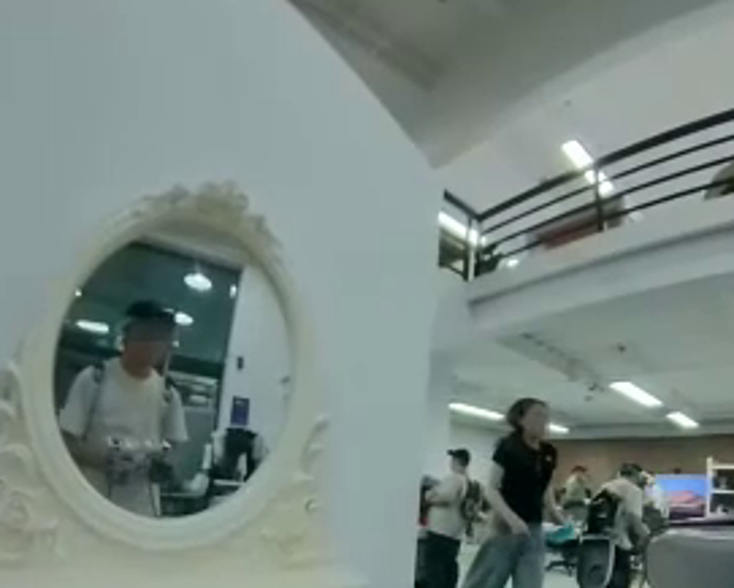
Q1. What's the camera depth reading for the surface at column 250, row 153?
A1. Close to 969 mm.

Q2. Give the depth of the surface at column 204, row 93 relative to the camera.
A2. 955 mm from the camera.

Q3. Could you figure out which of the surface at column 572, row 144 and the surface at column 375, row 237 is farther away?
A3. The surface at column 572, row 144 is further.

